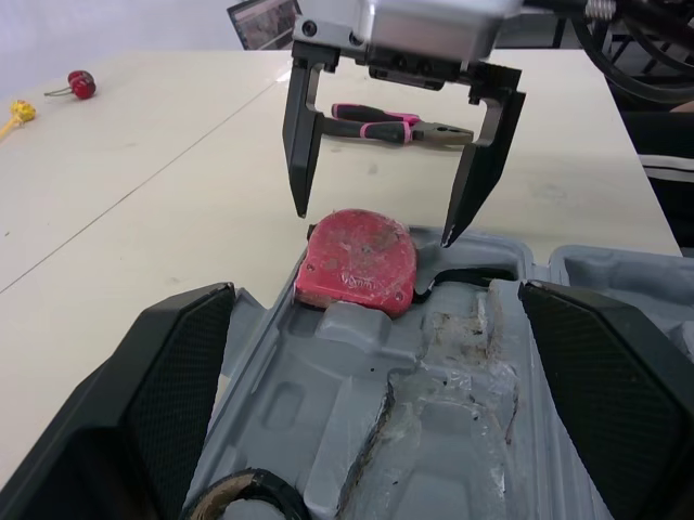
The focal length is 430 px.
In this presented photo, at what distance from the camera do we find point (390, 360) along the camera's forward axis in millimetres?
193

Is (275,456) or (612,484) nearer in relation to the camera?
(612,484)

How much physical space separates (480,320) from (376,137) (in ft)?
0.786

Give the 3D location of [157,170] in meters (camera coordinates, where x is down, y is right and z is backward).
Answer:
(-0.084, -0.167, -0.390)

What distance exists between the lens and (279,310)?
0.214 m

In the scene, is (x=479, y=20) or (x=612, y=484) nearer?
(x=612, y=484)

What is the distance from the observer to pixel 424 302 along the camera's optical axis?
0.221 m

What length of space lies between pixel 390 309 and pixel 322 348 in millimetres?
39

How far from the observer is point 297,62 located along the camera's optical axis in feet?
0.603

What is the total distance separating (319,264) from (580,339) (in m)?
0.158

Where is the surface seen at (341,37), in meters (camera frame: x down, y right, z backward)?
(-0.092, 0.001, -0.171)

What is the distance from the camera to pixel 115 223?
32.3 centimetres

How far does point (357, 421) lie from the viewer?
0.545 ft

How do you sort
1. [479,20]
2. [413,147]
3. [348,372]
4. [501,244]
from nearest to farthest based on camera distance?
[479,20]
[348,372]
[501,244]
[413,147]

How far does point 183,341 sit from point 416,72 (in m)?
0.145

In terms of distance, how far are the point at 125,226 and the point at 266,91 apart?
0.303 metres

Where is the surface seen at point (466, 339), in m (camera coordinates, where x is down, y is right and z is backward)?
(0.037, 0.060, -0.199)

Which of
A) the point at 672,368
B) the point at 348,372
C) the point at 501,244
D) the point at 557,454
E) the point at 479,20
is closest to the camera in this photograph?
the point at 672,368

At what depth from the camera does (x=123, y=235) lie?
31.0 centimetres

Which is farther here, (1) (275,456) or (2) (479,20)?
(1) (275,456)

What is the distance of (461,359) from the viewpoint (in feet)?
0.625

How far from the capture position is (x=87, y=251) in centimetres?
29.8

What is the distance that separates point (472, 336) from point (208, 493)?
0.425 ft
